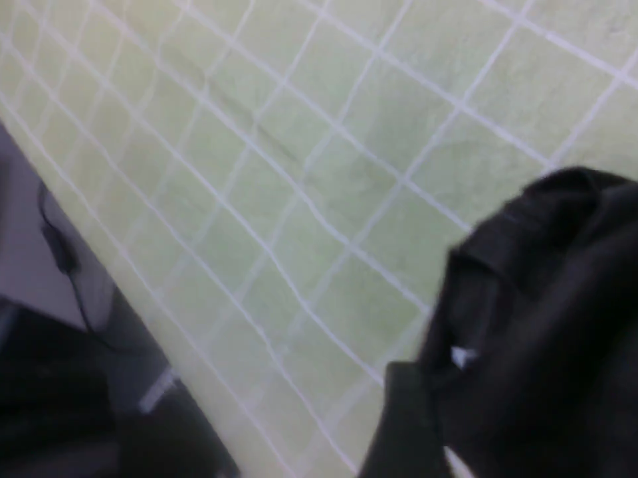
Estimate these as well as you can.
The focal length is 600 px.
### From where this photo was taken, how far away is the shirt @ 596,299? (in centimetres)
The camera is 18.2 cm from the shirt @ 596,299.

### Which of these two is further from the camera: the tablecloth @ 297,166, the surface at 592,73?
Looks like the tablecloth @ 297,166.

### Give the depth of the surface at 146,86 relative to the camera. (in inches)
Close to 15.2 in.

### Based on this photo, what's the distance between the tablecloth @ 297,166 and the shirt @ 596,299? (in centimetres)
Roughly 16.5 cm in a straight line.

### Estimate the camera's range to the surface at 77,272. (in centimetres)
Roughly 76.1 cm from the viewpoint.

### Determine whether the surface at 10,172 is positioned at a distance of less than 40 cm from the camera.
no

